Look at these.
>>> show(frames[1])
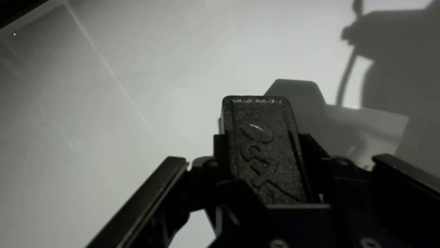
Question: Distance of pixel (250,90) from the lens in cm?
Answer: About 31.3 cm

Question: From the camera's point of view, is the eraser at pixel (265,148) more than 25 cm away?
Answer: No

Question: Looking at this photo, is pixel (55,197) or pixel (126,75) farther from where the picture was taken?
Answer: Pixel (126,75)

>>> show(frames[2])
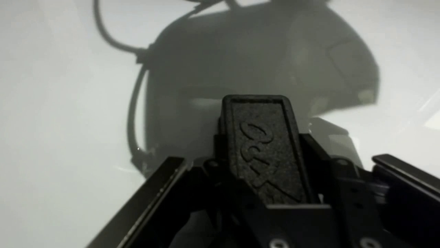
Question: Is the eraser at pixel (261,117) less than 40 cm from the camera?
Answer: Yes

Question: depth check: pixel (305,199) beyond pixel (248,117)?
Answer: No

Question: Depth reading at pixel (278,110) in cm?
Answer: About 17.7 cm

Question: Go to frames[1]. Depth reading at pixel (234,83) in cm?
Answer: About 32.7 cm

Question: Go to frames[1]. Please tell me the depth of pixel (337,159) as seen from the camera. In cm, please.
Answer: About 12.8 cm

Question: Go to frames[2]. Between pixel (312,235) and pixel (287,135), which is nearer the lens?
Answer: Pixel (312,235)

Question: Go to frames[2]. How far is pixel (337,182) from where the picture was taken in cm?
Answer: About 10.3 cm

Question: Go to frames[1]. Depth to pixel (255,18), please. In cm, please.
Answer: About 40.6 cm

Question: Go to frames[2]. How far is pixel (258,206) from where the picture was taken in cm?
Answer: About 8.6 cm

